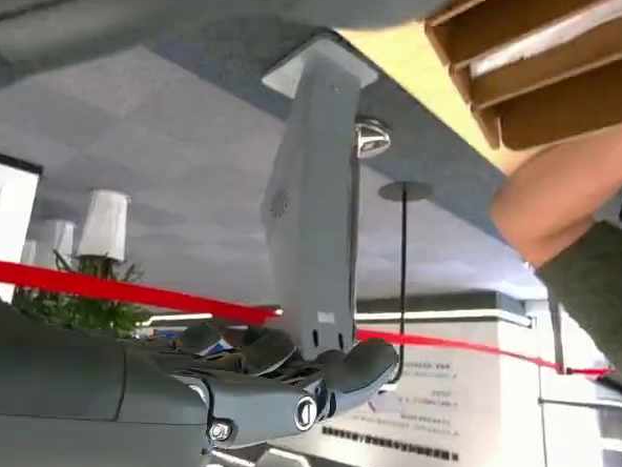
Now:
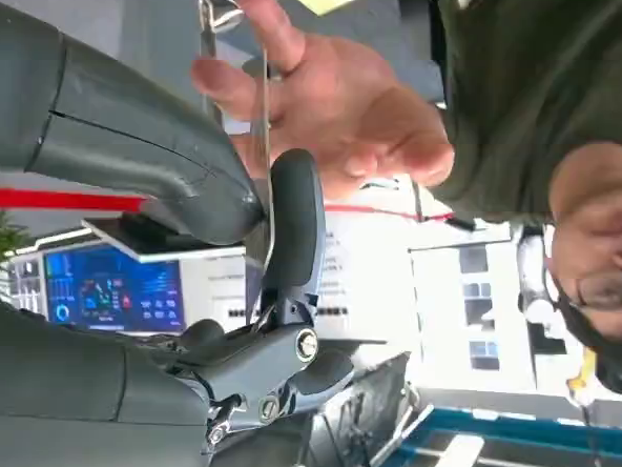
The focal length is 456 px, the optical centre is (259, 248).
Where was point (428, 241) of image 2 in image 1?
[566, 396]
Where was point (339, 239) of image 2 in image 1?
[457, 373]
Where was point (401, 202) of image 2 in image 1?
[537, 346]
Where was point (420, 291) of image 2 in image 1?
[552, 453]
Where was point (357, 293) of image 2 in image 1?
[474, 439]
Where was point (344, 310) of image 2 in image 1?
[454, 456]
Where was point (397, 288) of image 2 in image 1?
[523, 443]
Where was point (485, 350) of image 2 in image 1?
out of view
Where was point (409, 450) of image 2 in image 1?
out of view
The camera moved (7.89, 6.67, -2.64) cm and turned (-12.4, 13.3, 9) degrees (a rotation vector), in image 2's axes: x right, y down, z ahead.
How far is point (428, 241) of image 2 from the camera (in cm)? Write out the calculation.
In image 1: (566, 396)
Lens distortion: small
With the camera's turn undone = (566, 396) rotated by (12.4, -13.3, -9) degrees = (433, 248)
Disparity in y = 248 − 241 = 7 px, too small to triangulate
Depth by eye ≈ 555.8 cm
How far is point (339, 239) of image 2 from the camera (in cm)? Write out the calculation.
In image 1: (457, 373)
Lens distortion: small
With the camera's turn undone = (457, 373) rotated by (12.4, -13.3, -9) degrees = (345, 245)
Disparity in x = 345 − 339 = 6 px, too small to triangulate
Depth by eye ≈ 528.7 cm
